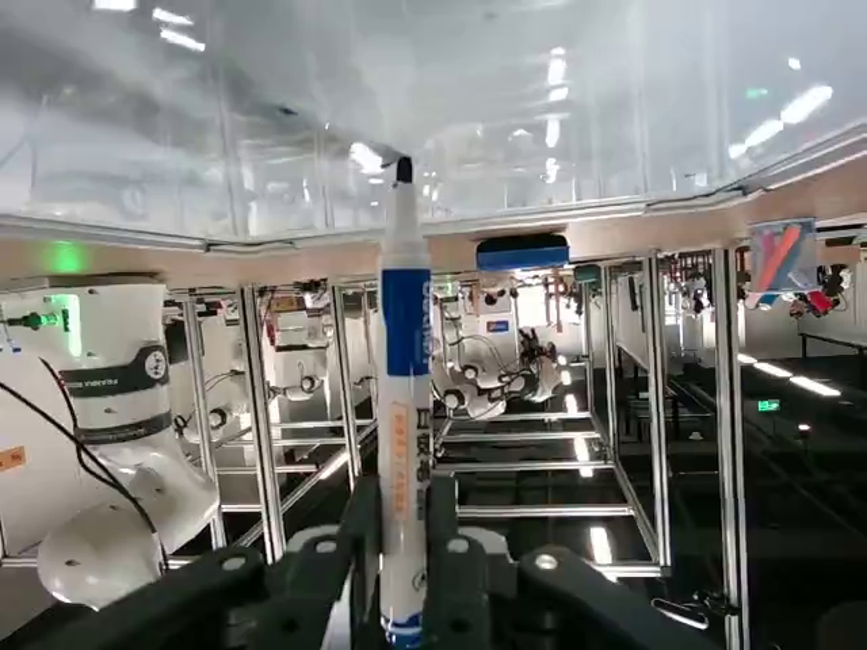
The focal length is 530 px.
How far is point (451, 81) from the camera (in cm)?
10.2
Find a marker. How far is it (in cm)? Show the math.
Pixel: (404, 260)
Opposite edges: (378, 403), (430, 403)
Size in pixels = 430 - 378 = 52 px
Actual size: about 1.3 cm
Depth = focal length * actual size / size in pixels = 530 * 1.3 / 52 = 13.2 cm
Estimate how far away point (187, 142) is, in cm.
12.5
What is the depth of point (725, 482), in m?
1.229
